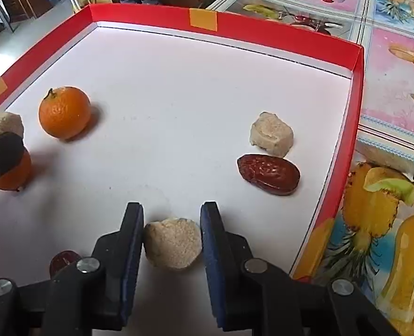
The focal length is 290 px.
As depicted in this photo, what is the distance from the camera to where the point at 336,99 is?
0.557 feet

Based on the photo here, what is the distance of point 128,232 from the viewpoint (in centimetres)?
9.5

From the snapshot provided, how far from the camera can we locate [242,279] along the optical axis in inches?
3.12

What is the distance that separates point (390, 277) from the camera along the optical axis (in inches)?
4.36

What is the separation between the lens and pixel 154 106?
0.18m

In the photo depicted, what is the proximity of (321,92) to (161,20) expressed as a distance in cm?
14.8

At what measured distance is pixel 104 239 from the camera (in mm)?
93

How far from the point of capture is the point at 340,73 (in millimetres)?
180

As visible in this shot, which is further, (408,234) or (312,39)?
(312,39)

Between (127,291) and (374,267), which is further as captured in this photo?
(374,267)

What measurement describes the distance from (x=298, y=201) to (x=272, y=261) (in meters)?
0.03

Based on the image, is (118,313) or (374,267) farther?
(374,267)

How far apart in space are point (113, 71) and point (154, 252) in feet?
0.52

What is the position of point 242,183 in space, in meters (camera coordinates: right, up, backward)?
(0.018, -0.008, -0.146)

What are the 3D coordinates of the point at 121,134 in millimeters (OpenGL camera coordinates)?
(-53, 21, -172)

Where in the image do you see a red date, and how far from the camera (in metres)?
[268,174], 0.135 metres

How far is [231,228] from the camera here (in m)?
0.13

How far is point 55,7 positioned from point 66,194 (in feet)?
12.12
